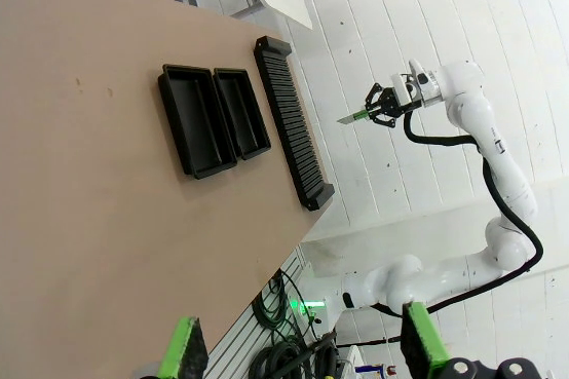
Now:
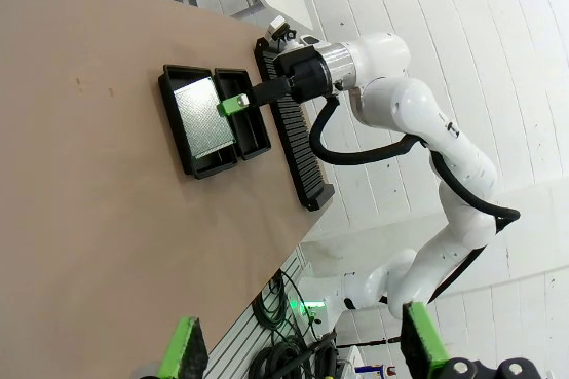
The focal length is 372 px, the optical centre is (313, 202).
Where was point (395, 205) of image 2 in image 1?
[395, 205]
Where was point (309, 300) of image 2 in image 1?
[309, 300]
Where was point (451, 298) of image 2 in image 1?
hidden
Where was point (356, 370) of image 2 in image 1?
[357, 369]
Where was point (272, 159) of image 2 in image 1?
[272, 159]
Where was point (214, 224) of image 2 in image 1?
[213, 224]
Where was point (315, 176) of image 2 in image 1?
[315, 175]
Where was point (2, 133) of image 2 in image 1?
[2, 133]
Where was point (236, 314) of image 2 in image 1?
[236, 314]
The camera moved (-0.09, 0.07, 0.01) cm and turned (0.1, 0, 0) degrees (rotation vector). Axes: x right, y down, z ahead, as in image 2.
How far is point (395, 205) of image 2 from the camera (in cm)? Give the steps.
Match in image 1: (395, 205)
Lens distortion: small
Without the rotation = (395, 205) rotated by (-0.1, 0, 0) degrees = (395, 206)
Shift in y = 206 − 205 = 1 px, too small to triangulate
Estimated depth ≈ 215.6 cm
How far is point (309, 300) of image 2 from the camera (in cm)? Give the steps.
Match in image 1: (309, 300)
Lens distortion: small
Without the rotation = (309, 300) rotated by (-0.1, 0, 0) degrees = (309, 301)
Shift in y = 301 − 300 = 1 px, too small to triangulate
Estimated depth ≈ 111.4 cm
